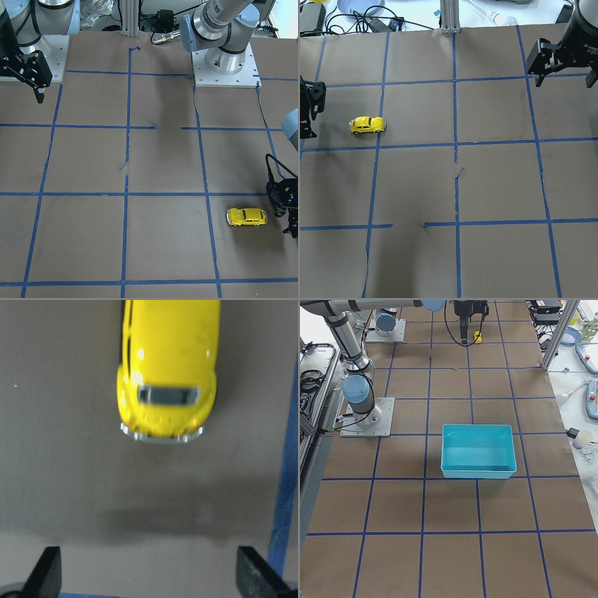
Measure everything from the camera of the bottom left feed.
**Is the car seen at (x=167, y=369) left or right of the gripper, and by how much?**
0.5 centimeters right

**What is the up/down distance the TCP must travel in the tool frame to align with the car seen at (x=167, y=369)?
A: 9.5 centimeters up B: 9.5 centimeters down**
A

